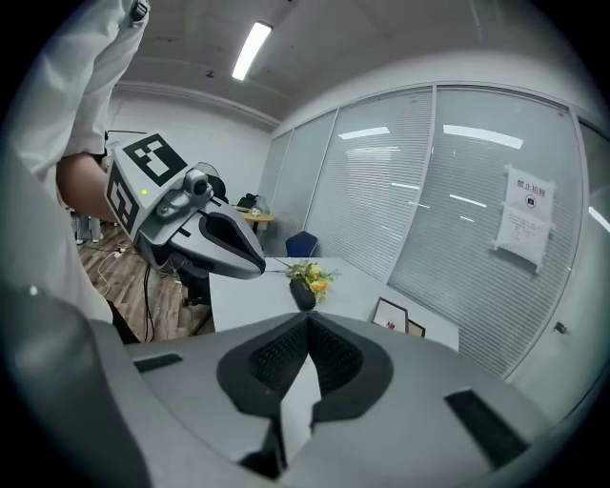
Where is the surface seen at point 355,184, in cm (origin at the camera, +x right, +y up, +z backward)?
(41.8, 52.4, -121.6)

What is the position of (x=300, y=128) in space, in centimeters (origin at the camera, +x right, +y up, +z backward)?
(-13.4, 191.5, -204.3)

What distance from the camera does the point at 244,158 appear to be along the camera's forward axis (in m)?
2.96

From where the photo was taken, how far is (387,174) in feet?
3.22

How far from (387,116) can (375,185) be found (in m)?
0.69

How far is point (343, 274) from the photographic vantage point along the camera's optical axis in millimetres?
908

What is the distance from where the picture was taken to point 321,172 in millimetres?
1570

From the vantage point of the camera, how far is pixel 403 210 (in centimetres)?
88.8

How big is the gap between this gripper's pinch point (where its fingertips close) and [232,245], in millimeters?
130

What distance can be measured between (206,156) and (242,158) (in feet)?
2.75

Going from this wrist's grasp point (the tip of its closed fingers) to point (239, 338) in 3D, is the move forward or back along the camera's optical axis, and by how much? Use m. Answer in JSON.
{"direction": "back", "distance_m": 0.047}

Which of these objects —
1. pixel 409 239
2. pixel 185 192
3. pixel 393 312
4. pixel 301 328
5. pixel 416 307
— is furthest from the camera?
pixel 409 239

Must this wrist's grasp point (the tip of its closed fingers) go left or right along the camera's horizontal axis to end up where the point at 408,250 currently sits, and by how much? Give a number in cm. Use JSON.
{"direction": "right", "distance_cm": 67.5}

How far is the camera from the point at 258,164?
10.316 feet

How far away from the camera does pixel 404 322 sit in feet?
1.35

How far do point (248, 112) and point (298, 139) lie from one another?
1.59 metres

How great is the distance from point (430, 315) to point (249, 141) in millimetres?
4186

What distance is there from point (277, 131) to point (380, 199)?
3.10 m

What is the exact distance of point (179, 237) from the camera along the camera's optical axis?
4.32 inches

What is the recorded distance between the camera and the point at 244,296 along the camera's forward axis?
18.69 inches

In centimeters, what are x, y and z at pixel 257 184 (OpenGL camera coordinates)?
(-124.1, 142.0, -327.6)

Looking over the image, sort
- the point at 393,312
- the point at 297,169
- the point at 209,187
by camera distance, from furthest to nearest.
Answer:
the point at 297,169 > the point at 393,312 > the point at 209,187

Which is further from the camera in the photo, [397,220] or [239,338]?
[397,220]

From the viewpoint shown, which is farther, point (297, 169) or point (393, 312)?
point (297, 169)

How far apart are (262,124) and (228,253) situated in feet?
13.59

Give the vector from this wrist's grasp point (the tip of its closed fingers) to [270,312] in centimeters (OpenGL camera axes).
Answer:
(-12.1, -18.0, -34.0)

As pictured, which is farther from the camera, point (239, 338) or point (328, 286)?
point (328, 286)
